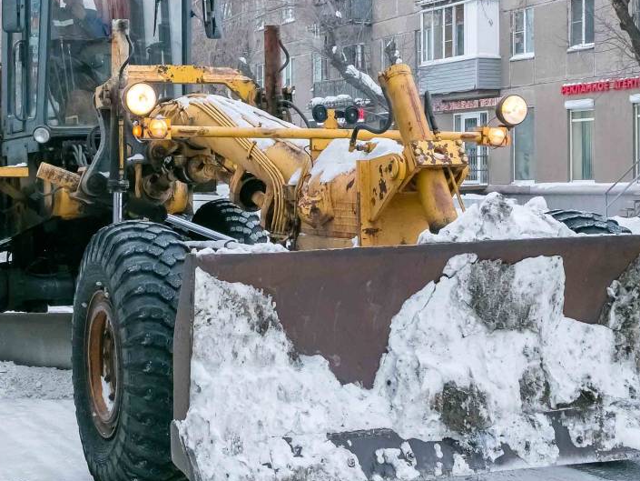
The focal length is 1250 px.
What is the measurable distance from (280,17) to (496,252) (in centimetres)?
2926

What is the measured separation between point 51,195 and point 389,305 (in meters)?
4.07

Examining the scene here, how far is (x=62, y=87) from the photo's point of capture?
805 cm

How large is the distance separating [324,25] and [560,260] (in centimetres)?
2481

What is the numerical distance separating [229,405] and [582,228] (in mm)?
2198

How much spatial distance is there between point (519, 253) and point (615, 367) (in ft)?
2.01

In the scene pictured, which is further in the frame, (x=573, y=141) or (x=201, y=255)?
(x=573, y=141)

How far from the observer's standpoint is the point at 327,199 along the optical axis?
569cm

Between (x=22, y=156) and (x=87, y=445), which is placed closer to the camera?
(x=87, y=445)

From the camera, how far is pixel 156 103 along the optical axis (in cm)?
625

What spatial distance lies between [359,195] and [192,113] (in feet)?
4.51

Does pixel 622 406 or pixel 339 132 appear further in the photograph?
pixel 339 132

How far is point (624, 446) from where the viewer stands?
4698 mm

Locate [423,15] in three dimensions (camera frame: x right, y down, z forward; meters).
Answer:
(2.97, -6.46, 35.82)

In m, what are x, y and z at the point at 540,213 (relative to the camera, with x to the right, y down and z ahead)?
(0.90, -0.11, 5.20)

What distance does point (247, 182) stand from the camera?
6.39m

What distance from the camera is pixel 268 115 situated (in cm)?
683

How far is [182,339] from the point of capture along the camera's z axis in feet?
14.4

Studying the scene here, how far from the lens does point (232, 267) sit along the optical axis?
4.35m

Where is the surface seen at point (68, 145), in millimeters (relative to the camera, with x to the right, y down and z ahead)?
(-1667, -625, 8157)

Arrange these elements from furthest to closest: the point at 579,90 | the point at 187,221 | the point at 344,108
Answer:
1. the point at 579,90
2. the point at 187,221
3. the point at 344,108

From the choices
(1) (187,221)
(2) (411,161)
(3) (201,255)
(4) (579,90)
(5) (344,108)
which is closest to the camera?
(3) (201,255)

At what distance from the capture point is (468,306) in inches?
183
